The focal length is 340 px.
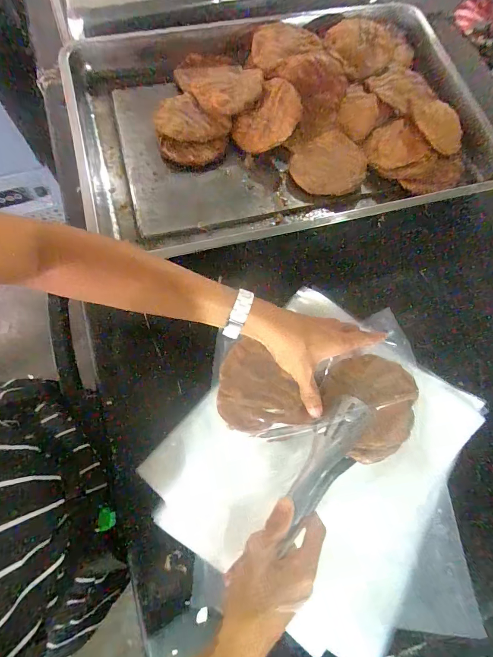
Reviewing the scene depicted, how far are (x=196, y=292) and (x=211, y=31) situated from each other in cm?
50.7

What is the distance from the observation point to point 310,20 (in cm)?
55.9

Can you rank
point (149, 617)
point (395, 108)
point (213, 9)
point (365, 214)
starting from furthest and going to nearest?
point (213, 9)
point (395, 108)
point (365, 214)
point (149, 617)

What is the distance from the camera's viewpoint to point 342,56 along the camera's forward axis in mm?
531

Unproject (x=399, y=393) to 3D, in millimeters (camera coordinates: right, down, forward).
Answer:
(158, 68, 356)

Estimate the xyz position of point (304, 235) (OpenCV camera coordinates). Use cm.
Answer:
(7.6, -12.1, 44.5)

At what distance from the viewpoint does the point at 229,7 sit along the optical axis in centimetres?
60.6

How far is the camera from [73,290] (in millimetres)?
303

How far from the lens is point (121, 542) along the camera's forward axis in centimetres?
36.5

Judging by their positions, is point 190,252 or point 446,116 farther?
point 446,116

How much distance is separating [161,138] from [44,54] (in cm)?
61.1

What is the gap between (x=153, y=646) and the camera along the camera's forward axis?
34.0 centimetres

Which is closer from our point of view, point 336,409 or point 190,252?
point 336,409

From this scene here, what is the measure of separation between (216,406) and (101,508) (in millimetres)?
164

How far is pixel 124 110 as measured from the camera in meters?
0.532

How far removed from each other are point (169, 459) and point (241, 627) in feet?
0.548

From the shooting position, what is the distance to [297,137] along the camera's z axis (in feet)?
1.686

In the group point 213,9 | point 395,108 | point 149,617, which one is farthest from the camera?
point 213,9

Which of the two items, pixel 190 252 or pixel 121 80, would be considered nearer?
pixel 190 252

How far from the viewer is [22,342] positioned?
129.8 centimetres

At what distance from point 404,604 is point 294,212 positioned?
47.9 centimetres

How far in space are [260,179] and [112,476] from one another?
17.46 inches

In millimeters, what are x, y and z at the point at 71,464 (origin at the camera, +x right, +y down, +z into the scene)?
(-193, 150, 380)
